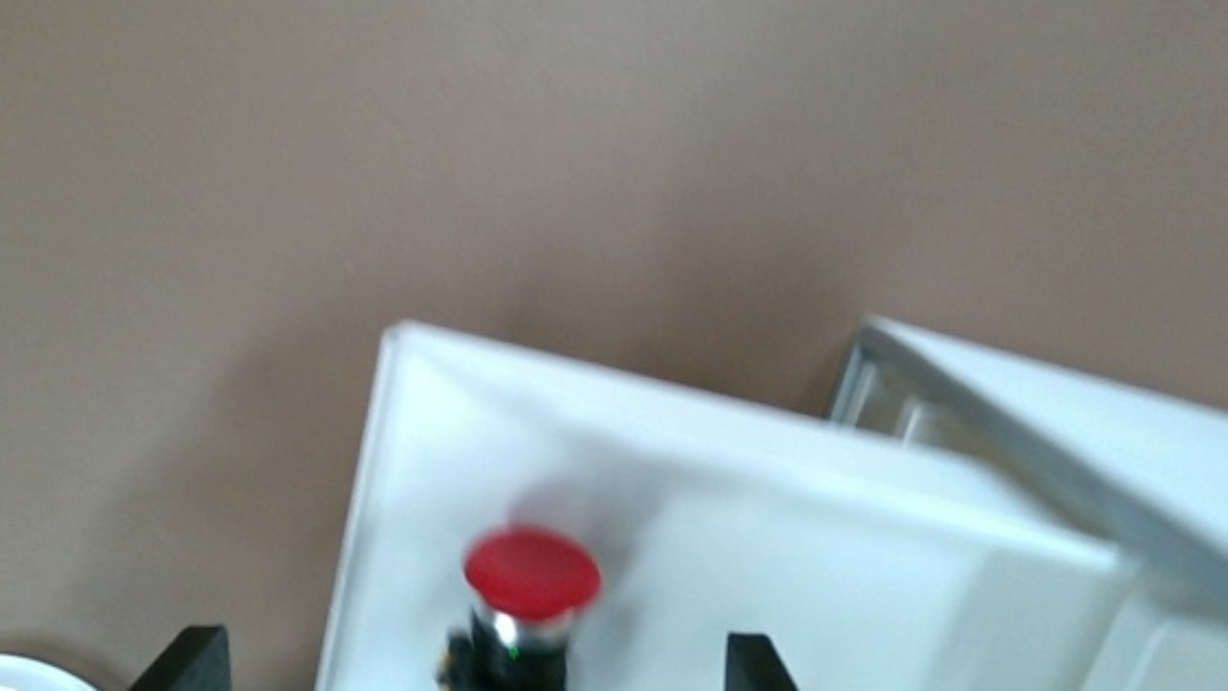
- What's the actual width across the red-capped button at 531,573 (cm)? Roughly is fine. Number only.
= 4
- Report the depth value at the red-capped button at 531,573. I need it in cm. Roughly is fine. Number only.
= 24
